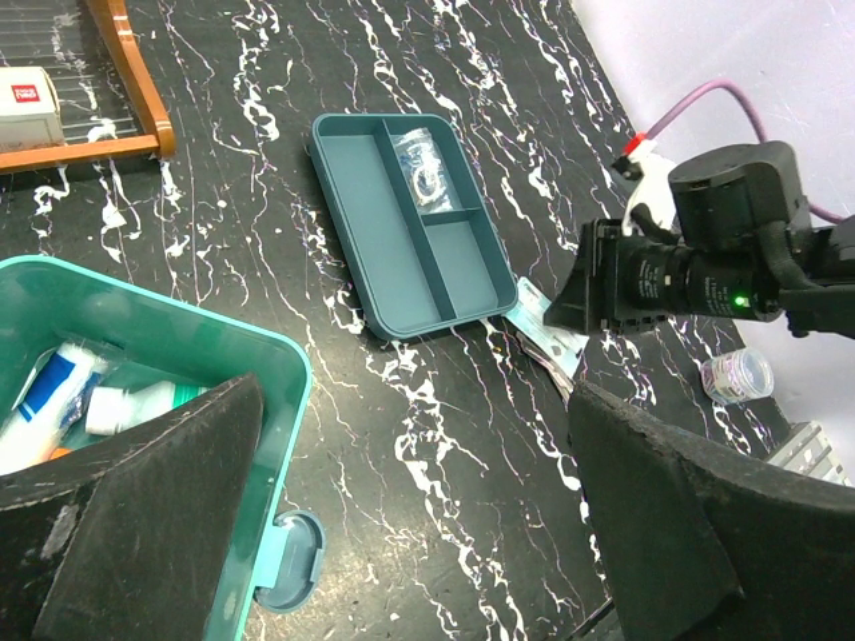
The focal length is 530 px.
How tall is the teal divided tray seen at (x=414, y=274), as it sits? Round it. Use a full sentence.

In this pose, the height of the teal divided tray seen at (x=414, y=274) is 1 inch.

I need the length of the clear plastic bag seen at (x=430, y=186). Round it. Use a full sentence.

In real life, the clear plastic bag seen at (x=430, y=186) is about 3 inches long.

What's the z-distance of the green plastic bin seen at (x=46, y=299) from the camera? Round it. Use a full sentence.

Judging by eye, the green plastic bin seen at (x=46, y=299) is 11 inches from the camera.

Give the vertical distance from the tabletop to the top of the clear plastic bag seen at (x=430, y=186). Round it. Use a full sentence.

The top of the clear plastic bag seen at (x=430, y=186) is 1 inch above the tabletop.

